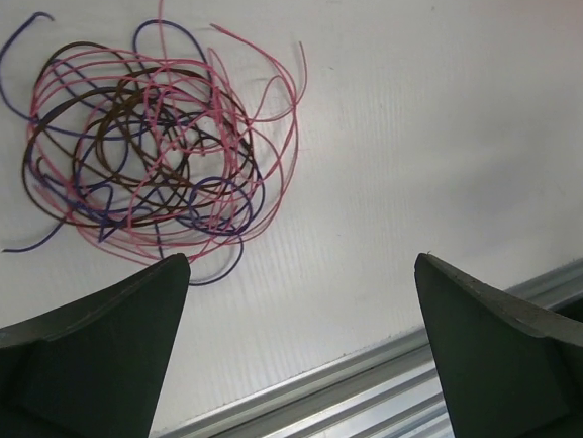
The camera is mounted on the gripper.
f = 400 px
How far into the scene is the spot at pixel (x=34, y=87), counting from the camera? about 8.5in
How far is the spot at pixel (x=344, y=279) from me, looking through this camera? about 12.3in
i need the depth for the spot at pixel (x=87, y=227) about 9.3in
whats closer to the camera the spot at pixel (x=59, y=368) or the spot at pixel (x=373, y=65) the spot at pixel (x=59, y=368)
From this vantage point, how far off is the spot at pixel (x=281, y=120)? about 10.7in
